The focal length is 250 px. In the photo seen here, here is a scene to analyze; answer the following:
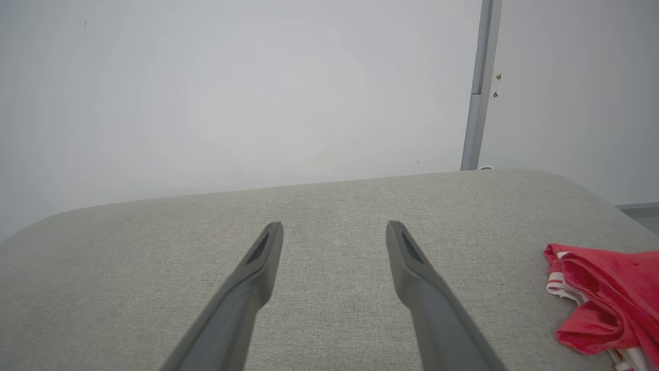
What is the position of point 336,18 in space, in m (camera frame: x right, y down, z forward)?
(0.016, -0.315, 0.482)

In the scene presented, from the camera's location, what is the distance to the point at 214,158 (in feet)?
2.055

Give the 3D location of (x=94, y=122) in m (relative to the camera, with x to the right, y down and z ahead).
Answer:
(-0.556, -0.147, 0.589)

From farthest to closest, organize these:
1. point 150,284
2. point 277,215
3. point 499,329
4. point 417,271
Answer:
point 277,215 → point 150,284 → point 499,329 → point 417,271

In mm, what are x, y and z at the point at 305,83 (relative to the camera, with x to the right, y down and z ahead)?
(-48, -213, 539)

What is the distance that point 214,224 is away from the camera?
369 millimetres

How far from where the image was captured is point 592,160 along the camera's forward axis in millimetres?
632

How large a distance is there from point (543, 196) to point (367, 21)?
42.0cm

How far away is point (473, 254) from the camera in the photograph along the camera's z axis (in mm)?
262

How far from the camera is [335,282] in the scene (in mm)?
250

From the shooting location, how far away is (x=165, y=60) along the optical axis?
0.522 metres

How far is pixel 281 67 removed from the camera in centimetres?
52.6

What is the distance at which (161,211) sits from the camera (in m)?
0.443

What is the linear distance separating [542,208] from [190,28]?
0.668 meters

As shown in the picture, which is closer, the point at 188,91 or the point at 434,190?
the point at 434,190

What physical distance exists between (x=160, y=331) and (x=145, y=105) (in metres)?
0.529

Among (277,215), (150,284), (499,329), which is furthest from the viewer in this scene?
(277,215)

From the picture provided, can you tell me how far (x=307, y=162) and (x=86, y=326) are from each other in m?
0.469

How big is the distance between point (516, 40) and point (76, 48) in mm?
924

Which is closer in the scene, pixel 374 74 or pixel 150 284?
pixel 150 284

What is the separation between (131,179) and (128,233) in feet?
1.169

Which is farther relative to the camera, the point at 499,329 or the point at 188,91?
the point at 188,91

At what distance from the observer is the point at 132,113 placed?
57.7 cm
